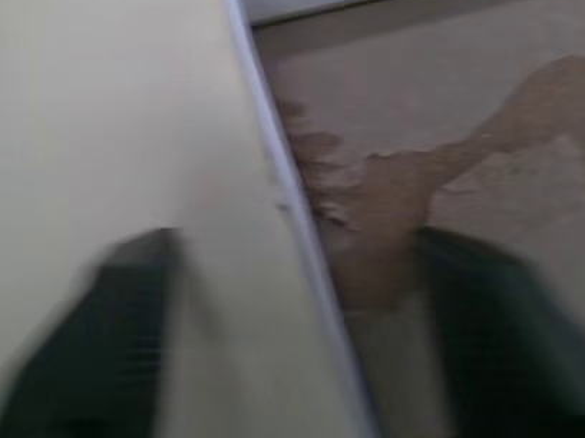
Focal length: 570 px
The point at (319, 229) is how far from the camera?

around 105 mm

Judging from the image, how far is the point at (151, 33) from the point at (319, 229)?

around 51 mm

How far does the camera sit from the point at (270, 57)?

around 110 mm

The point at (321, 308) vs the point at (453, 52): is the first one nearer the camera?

yes

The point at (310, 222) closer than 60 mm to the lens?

no

